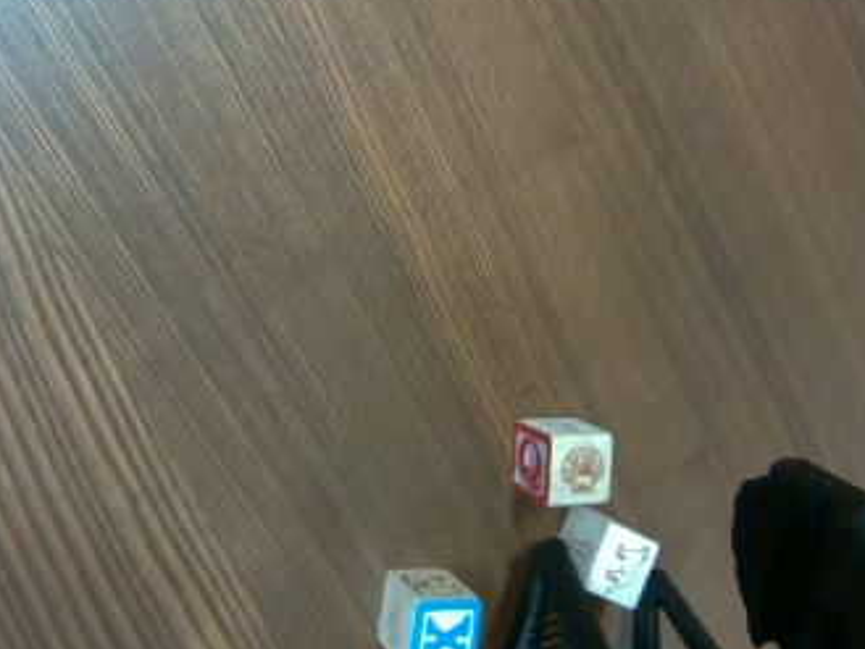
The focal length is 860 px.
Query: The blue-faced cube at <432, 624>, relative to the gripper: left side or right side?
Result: Right.
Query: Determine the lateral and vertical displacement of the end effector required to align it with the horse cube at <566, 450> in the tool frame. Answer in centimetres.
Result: Right 9.0 centimetres, then down 17.3 centimetres.
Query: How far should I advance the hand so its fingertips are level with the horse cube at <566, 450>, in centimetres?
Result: 20.0 centimetres.
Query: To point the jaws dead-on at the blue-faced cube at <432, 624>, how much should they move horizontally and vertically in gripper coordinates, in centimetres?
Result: Right 3.3 centimetres, then down 21.8 centimetres.
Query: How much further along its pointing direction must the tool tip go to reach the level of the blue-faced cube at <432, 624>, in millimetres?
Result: 153 millimetres.
